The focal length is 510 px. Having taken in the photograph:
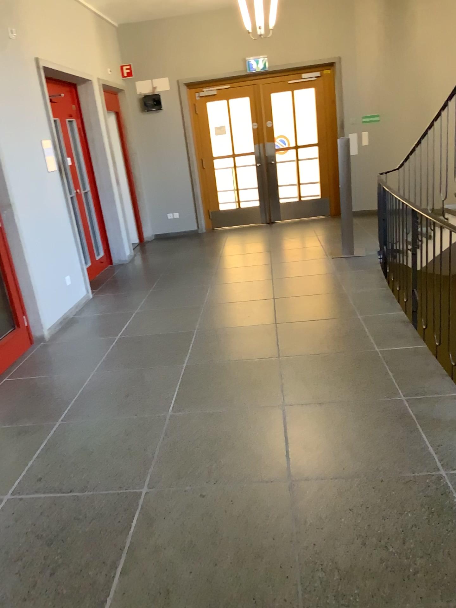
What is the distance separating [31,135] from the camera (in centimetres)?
461

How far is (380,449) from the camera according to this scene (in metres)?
2.49

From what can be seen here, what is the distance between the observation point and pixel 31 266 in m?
4.36

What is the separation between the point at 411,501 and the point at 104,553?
1.29 meters

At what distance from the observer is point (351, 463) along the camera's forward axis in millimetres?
2416

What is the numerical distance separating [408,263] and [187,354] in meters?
1.81

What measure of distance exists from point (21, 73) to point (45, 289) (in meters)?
1.90

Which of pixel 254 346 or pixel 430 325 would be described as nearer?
pixel 430 325

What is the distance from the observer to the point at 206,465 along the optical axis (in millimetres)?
2533

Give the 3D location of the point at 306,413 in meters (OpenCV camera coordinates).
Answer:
(0.45, 0.66, 2.88)

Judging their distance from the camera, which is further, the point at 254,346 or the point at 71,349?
the point at 71,349

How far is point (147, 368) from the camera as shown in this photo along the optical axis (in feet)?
12.1

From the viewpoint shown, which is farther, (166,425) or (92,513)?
(166,425)

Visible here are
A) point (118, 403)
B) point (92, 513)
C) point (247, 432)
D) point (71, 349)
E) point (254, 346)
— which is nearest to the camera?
point (92, 513)

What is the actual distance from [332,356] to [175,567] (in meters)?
1.96

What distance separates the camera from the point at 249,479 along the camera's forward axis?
2.39 m

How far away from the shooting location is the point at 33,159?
4.62 meters

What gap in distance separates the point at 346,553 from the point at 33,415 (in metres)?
2.15

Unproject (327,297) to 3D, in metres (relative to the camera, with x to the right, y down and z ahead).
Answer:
(0.94, 0.00, 4.73)

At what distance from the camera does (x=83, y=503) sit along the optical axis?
2.36 metres

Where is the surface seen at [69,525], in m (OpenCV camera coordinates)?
(-0.70, 1.01, 2.24)

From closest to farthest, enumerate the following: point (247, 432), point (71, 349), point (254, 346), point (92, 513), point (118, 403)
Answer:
point (92, 513) → point (247, 432) → point (118, 403) → point (254, 346) → point (71, 349)

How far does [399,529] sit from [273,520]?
19.8 inches
